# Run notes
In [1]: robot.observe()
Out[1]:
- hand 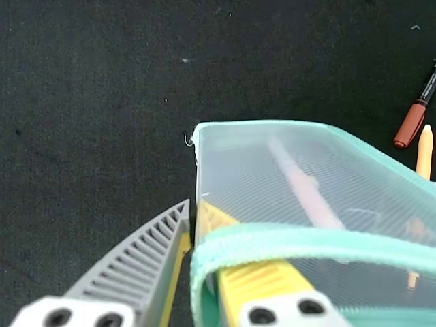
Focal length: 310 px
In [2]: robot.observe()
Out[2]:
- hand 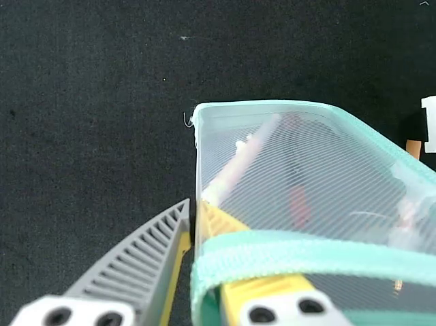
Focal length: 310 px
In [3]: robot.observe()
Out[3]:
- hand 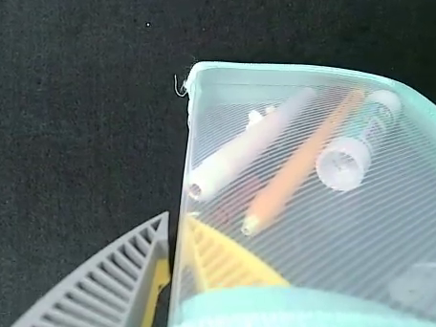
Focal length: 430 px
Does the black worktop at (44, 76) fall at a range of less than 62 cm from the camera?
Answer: yes
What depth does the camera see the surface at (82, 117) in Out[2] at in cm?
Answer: 27.0 cm
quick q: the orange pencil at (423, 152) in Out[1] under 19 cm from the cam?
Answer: no
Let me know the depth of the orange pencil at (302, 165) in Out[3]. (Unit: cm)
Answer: 22.2 cm
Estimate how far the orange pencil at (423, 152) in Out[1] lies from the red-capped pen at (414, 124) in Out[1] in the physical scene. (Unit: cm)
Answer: 2.7 cm
